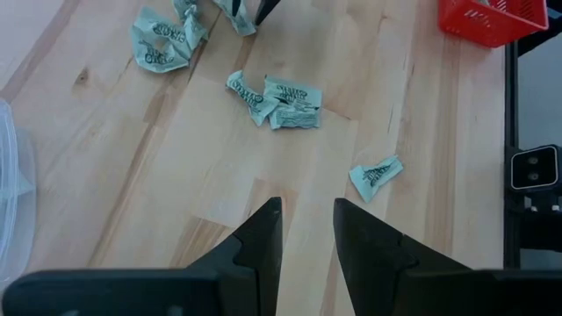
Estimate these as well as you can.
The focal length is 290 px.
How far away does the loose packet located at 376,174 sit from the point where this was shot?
About 28.3 cm.
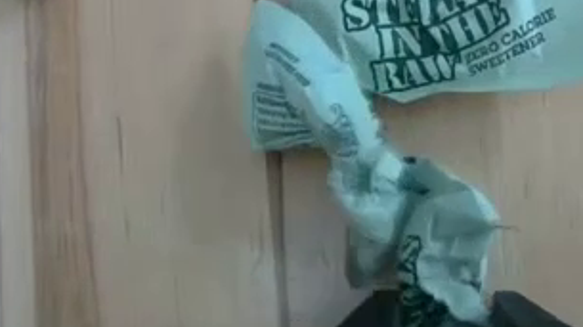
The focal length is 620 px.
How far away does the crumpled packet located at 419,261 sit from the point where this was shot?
About 9.5 cm.
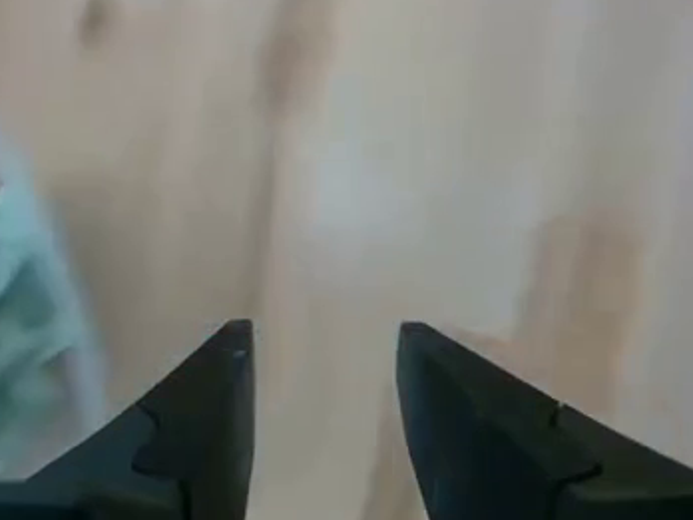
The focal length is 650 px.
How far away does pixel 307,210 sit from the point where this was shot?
About 23.0 cm.
